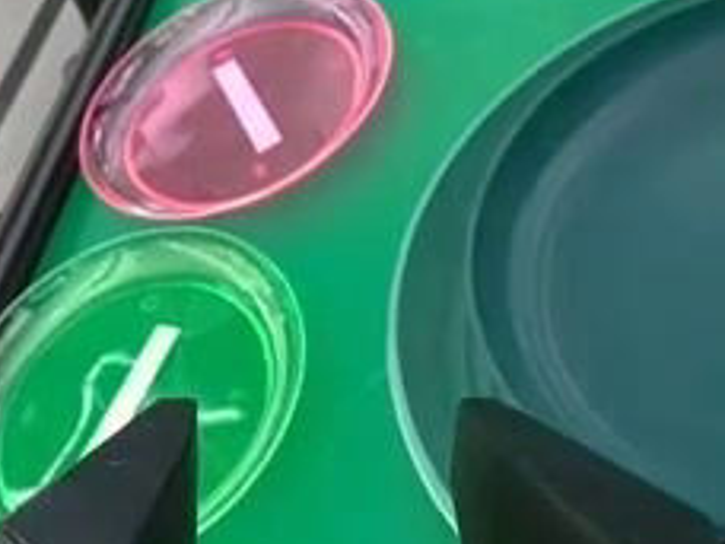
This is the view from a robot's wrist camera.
farther from camera (the surface at [198, 281] vs the surface at [405, 310]) = the surface at [198, 281]
camera depth of the surface at [68, 249] = 464 mm
depth to the surface at [42, 71] = 2116 mm
